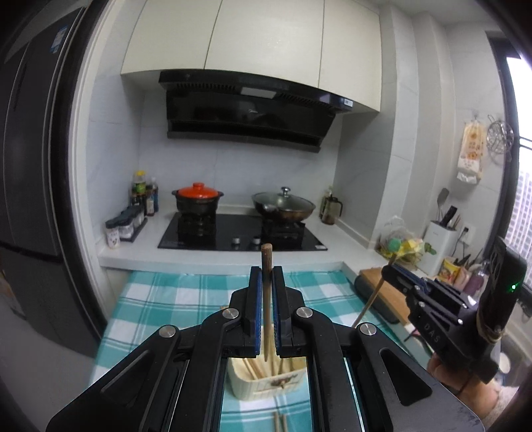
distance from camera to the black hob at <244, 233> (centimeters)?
Around 99.2 centimeters.
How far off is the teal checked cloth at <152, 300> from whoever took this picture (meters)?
Close to 0.543 meters.
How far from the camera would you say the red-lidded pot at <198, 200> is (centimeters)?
85.1 centimeters.
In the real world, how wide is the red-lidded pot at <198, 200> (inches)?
8.7 inches
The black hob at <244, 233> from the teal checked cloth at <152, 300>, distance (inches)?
I'd say 21.8 inches.
